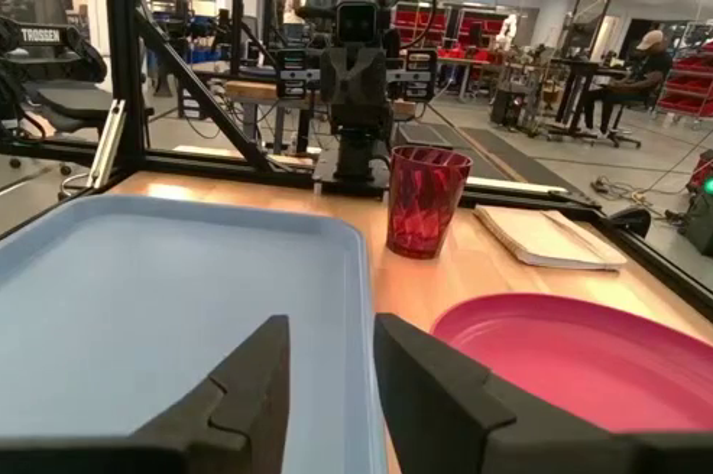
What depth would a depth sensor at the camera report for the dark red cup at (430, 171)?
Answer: 0.496m
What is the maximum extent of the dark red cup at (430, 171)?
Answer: 0.129m
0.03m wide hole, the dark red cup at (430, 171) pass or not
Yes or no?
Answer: no
